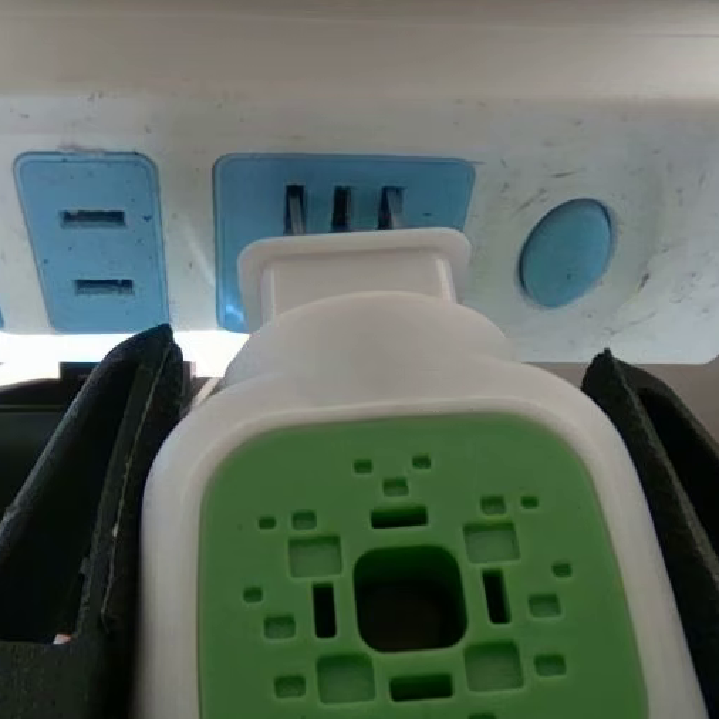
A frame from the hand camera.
Prompt: How many centimeters is the blue button from the camera along each axis? The axes are x right, y down, z forward; give signed x, y, z.
Response: [4.8, -3.0, 17.0]

Prompt: Where in 3D space is the white power strip, relative to the camera? Use the camera axes x right, y down, z forward and give the answer in centimeters.
Response: [5.8, -5.2, 15.2]

